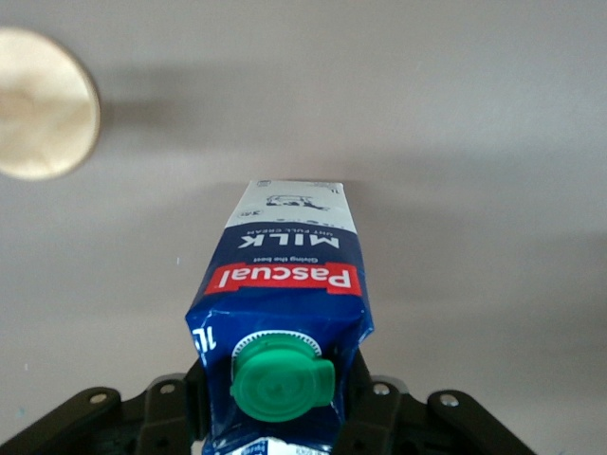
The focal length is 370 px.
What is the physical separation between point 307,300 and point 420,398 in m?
0.358

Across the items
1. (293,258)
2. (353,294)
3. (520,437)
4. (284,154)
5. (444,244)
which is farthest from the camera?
(520,437)

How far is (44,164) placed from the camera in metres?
0.334

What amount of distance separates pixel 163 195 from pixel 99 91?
0.108 metres

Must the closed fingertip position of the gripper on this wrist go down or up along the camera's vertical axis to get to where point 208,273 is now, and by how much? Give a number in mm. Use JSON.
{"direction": "up", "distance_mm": 45}

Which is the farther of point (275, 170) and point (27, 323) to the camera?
point (27, 323)

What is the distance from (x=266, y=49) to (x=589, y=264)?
0.396 meters

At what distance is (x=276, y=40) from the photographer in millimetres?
328

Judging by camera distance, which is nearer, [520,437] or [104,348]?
[104,348]

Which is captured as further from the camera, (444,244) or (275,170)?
(444,244)

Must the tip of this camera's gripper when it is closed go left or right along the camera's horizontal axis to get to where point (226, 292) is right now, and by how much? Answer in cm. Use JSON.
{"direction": "left", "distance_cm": 1.8}

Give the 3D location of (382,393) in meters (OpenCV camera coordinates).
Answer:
(0.023, 0.050, 0.113)

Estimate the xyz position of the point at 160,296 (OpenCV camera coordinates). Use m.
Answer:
(-0.150, 0.067, 0.378)

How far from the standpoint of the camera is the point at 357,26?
0.328 m

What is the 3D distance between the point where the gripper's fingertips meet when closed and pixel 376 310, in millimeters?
242

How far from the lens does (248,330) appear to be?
0.407ft

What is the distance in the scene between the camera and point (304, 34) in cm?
32.8

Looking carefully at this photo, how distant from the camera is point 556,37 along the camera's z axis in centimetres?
33.6

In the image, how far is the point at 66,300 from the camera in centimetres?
37.6

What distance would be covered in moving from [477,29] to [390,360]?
341 mm

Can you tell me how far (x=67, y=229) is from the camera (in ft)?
1.179

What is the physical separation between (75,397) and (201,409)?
0.038 m

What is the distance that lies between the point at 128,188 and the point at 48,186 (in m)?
0.076

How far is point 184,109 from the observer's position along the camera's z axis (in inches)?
13.32

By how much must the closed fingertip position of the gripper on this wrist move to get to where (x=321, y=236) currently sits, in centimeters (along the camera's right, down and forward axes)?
(1.7, -6.0, 1.5)

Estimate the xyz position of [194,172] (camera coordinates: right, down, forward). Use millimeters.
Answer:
(-107, -56, 352)

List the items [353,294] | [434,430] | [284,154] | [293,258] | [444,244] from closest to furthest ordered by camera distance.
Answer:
[434,430]
[353,294]
[293,258]
[284,154]
[444,244]
